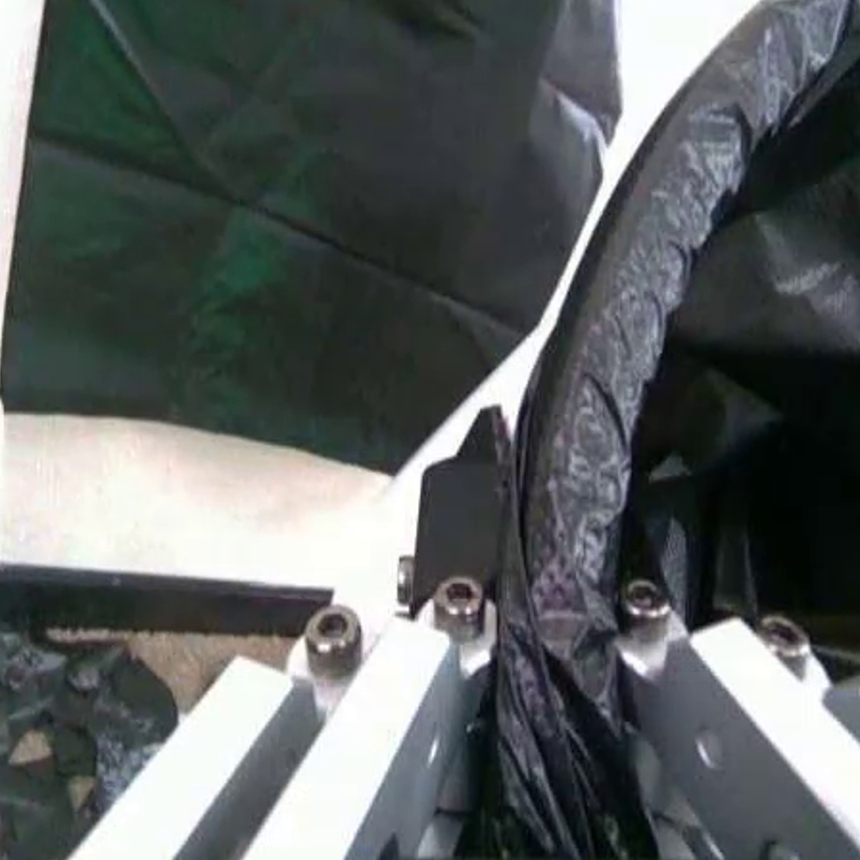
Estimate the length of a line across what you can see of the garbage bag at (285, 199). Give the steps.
Physical span ≈ 32.0 cm
Endpoints: (26, 167), (574, 236)
Span in the image = sqrt((574 - 26)^2 + (236 - 167)^2) = 552 px
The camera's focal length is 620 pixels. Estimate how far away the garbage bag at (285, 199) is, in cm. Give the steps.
Distance from the camera = focal length * physical span / span in the image = 620 * 32.0 / 552 = 35.9 cm
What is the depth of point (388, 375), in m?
0.438
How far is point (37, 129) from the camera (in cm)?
27.5
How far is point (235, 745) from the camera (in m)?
0.072
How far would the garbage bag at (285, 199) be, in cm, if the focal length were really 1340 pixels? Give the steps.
Distance from the camera = focal length * physical span / span in the image = 1340 * 32.0 / 552 = 77.7 cm
